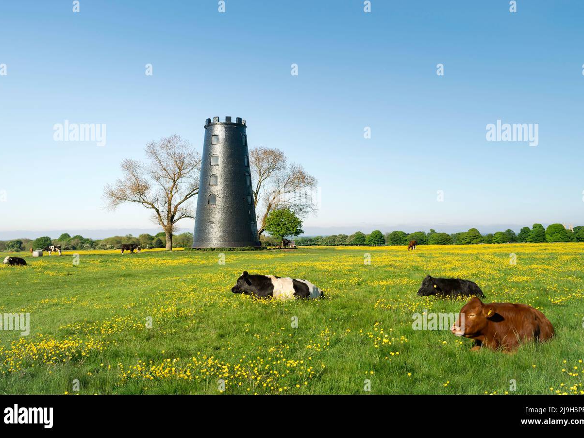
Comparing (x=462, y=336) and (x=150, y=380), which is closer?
(x=150, y=380)

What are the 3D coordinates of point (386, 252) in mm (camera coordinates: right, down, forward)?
(11755, 4147, 42516)

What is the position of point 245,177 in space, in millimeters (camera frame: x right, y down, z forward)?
(-6643, -5988, 49346)

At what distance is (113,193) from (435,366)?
54.0 meters

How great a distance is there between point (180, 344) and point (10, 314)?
760cm

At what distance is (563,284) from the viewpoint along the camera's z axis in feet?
43.3

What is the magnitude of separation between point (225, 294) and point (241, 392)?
8567 mm

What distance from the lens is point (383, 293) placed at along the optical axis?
484 inches

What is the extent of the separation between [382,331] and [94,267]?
26792 mm

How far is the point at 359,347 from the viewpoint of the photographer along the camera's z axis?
6.26 meters

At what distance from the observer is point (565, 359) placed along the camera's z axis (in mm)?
5288

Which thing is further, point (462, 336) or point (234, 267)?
point (234, 267)

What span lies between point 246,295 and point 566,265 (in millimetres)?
19621

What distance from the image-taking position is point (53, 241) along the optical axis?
60.7 m

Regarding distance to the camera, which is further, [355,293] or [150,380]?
[355,293]

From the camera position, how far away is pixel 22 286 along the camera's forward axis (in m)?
17.6

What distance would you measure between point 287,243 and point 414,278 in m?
47.6

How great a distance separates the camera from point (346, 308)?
981 cm

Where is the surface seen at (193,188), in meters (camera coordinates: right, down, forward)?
(-15.74, -4.85, 54.78)

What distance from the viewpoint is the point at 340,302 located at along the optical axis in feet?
34.3

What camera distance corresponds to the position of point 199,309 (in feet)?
33.6
